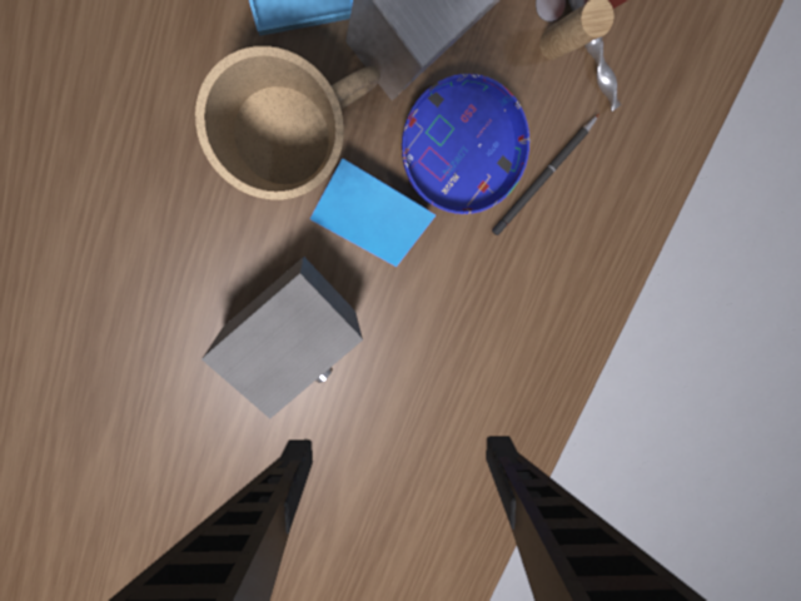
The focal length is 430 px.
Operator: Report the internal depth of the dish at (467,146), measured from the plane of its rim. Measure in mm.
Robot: 17
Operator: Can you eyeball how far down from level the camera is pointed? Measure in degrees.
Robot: 71
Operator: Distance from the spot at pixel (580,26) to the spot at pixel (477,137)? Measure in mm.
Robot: 96
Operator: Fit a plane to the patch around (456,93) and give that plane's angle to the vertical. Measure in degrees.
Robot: 89
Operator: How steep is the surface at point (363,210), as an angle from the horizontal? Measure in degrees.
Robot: 28
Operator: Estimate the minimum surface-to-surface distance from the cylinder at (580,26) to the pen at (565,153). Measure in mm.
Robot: 54
